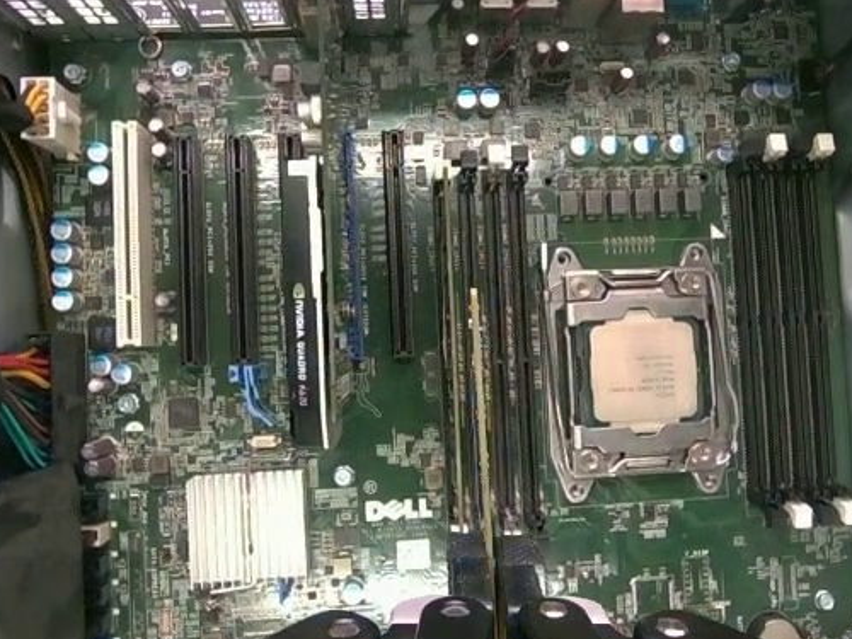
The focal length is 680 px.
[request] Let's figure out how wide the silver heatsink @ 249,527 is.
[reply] The silver heatsink @ 249,527 measures 4.3 centimetres across.
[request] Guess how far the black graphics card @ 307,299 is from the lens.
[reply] From where the picture was taken, the black graphics card @ 307,299 is about 20.1 centimetres away.
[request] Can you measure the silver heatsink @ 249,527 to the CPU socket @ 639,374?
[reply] The straight-line distance between the silver heatsink @ 249,527 and the CPU socket @ 639,374 is 16.3 centimetres.
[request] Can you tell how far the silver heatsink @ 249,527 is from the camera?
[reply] In this image, the depth of the silver heatsink @ 249,527 is roughly 25.6 centimetres.
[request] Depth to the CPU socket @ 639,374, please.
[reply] The z-distance from the camera to the CPU socket @ 639,374 is 26.9 centimetres.
